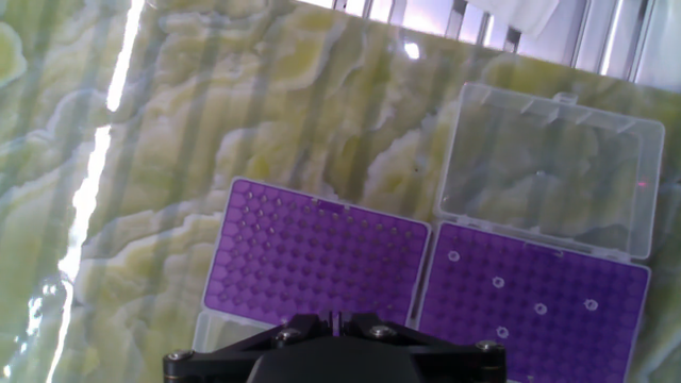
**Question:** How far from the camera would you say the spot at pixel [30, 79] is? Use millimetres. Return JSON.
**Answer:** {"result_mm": 341}

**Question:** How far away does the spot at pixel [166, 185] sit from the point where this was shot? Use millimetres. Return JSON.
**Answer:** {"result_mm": 335}

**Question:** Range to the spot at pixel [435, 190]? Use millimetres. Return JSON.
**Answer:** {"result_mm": 327}

